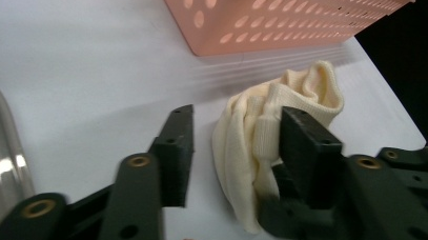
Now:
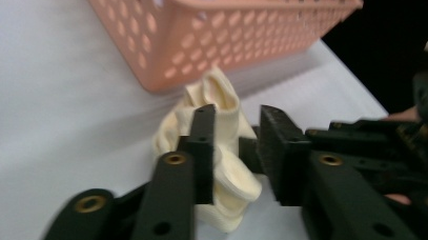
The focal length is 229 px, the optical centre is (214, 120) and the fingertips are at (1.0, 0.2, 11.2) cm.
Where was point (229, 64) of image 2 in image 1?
[277, 41]
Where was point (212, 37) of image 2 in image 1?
[281, 5]
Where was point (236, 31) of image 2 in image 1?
[302, 3]
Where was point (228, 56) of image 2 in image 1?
[281, 32]
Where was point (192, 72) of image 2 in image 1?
[244, 43]
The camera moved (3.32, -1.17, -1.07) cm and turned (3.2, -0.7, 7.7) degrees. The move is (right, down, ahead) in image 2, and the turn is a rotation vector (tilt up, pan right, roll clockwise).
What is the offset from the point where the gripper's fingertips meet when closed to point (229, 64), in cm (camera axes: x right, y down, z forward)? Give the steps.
In image 1: (277, 41)
Lens distortion: small
Without the rotation = (277, 41) rotated by (-3.2, 0.7, -7.7) degrees = (269, 47)
Parallax in x = 269 - 229 = 40 px
Pixels from centre = 269 - 214 = 55 px
Depth = (focal length · move right - pixels from centre · move ahead) / parallax = (229 · 3.32 - 55 · (-1.07)) / 40 = (760.28 - (-58.85)) / 40 = 819.13 / 40 = 20.5 cm
Right of the camera = (x - centre x) · depth / focal length = (229 - 214) · 20.5 / 229 = 1.3 cm
Down from the camera = (y - centre y) · depth / focal length = (64 - 120) · 20.5 / 229 = -5.0 cm
Offset = (right, down, depth) - fingertips = (1.3, -5.0, 20.5) - (1.0, 0.2, 11.2) = (0.3, -5.2, 9.3) cm
Between the fingers? no
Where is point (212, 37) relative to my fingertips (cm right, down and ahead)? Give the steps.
In image 1: (281, 5)
Lens distortion: small
Without the rotation = (281, 5) rotated by (-3.2, 0.7, -7.7) degrees = (267, 12)
Parallax in x = 267 - 212 = 55 px
Pixels from centre = 267 - 214 = 53 px
Depth = (focal length · move right - pixels from centre · move ahead) / parallax = (229 · 3.32 - 53 · (-1.07)) / 55 = (760.28 - (-56.71)) / 55 = 816.99 / 55 = 14.9 cm
Right of the camera = (x - centre x) · depth / focal length = (212 - 214) · 14.9 / 229 = -0.1 cm
Down from the camera = (y - centre y) · depth / focal length = (37 - 120) · 14.9 / 229 = -5.4 cm
Offset = (right, down, depth) - fingertips = (-0.1, -5.4, 14.9) - (1.0, 0.2, 11.2) = (-1.1, -5.6, 3.7) cm
Between the fingers? no
